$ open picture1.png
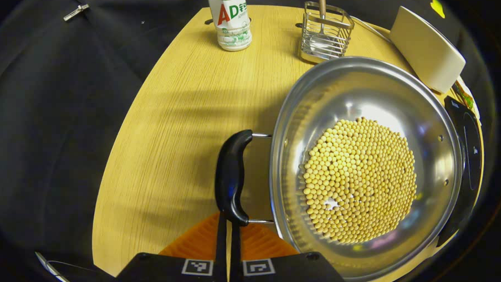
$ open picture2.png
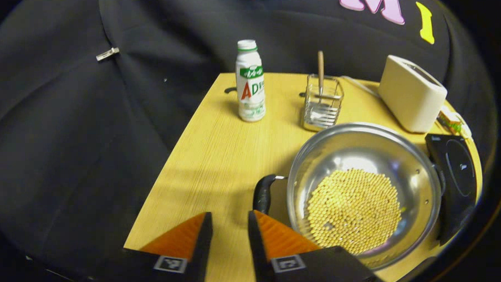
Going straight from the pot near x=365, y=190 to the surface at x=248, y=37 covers 0.620 meters.
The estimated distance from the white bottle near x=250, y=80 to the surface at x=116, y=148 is 0.536 meters.
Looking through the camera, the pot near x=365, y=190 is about 0.247 meters away.
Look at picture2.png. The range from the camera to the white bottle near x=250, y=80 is 0.315 meters.
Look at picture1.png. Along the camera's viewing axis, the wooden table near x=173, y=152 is 0.191 meters out.
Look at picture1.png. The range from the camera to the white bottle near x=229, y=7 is 0.181 meters.
